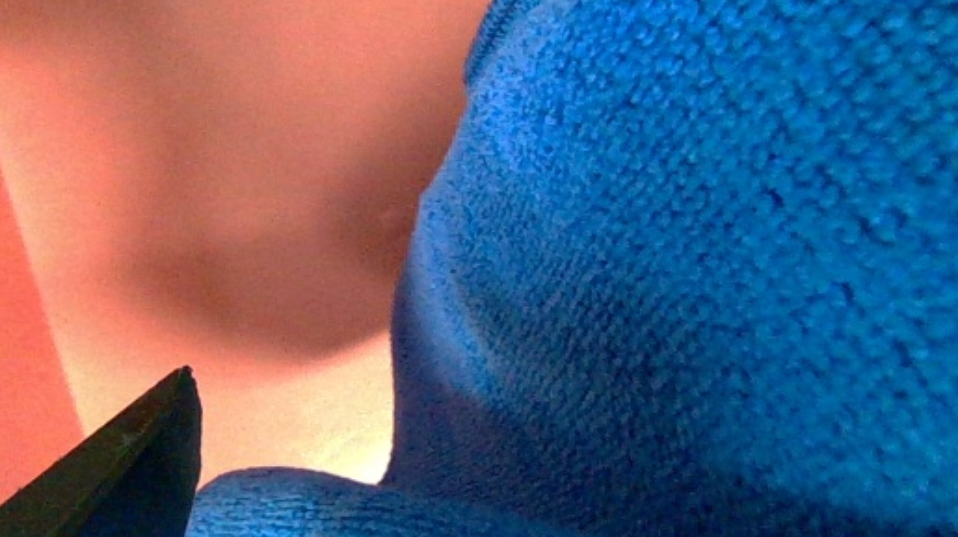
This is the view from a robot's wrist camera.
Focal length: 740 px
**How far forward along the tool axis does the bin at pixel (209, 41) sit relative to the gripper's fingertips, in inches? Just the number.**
5.9

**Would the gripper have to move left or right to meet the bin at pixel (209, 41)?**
left

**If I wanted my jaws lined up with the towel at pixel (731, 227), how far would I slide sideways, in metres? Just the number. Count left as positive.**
-0.018

